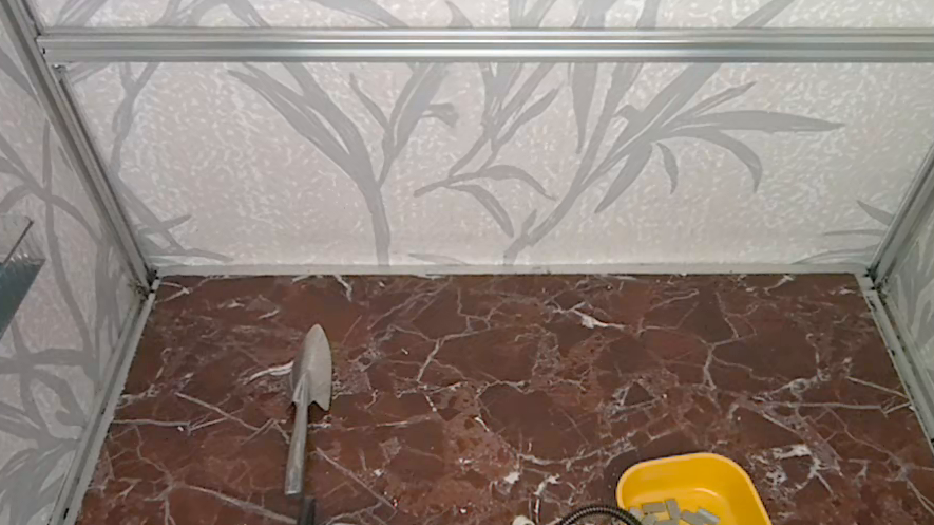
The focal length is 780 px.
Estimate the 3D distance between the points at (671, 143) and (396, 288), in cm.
46.6
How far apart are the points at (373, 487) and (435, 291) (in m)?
0.353
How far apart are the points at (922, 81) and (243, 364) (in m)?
1.008
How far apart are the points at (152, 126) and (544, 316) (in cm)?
61.8
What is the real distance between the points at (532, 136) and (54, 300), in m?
0.689
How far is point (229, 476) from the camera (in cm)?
100.9
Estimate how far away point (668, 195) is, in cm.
118.1
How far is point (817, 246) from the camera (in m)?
1.262
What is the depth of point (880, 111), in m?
1.073
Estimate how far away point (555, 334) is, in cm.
116.9
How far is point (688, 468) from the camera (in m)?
0.948
